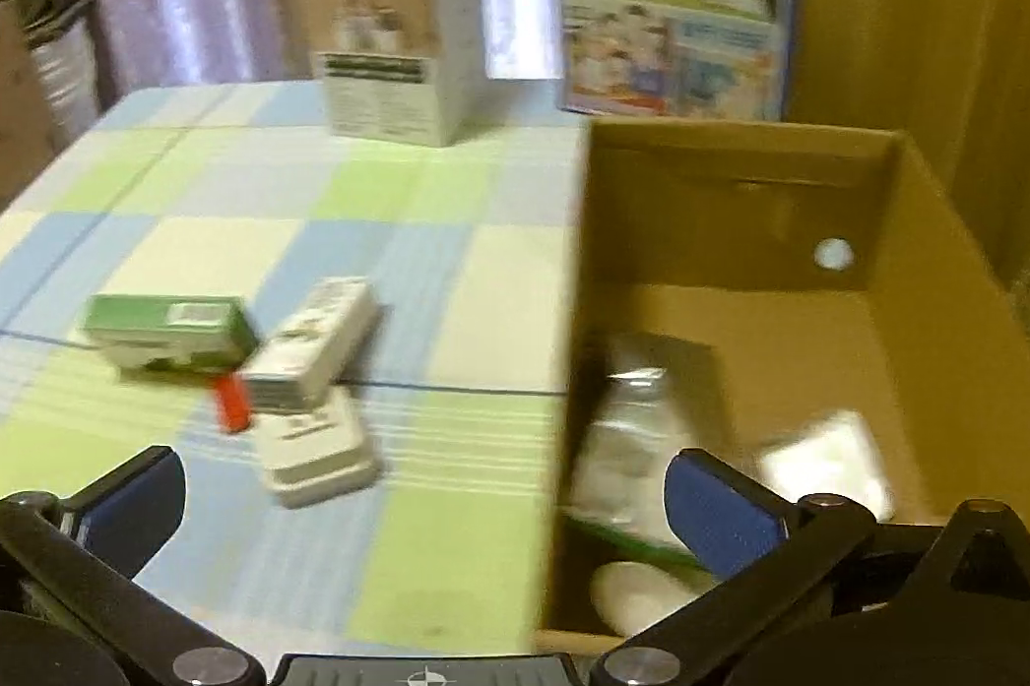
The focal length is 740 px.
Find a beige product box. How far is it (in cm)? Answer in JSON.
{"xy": [391, 7], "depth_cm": 61.0}
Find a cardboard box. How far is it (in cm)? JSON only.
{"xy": [703, 224], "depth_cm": 45.6}
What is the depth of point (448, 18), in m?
0.628
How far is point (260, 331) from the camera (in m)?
0.508
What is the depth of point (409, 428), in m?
0.426
